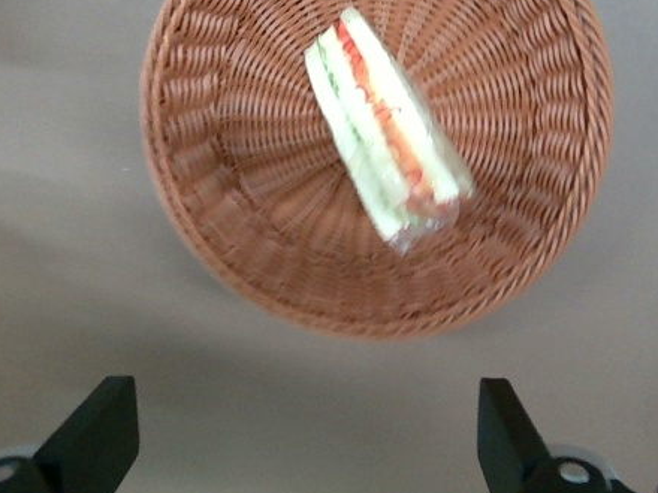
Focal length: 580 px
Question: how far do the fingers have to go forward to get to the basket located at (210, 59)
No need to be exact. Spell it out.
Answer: two hundred forty-four millimetres

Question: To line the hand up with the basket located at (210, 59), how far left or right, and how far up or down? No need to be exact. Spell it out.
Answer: left: eighty-three millimetres, up: one hundred eight millimetres

